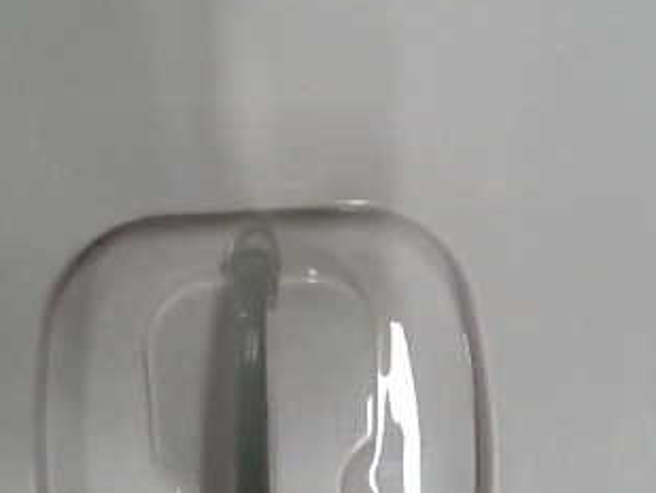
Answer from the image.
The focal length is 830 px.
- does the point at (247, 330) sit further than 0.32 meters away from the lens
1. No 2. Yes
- 1
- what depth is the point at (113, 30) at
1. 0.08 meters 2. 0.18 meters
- 2
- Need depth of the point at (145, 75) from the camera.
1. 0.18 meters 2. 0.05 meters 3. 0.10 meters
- 1
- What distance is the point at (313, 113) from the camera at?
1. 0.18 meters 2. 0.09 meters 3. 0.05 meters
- 1
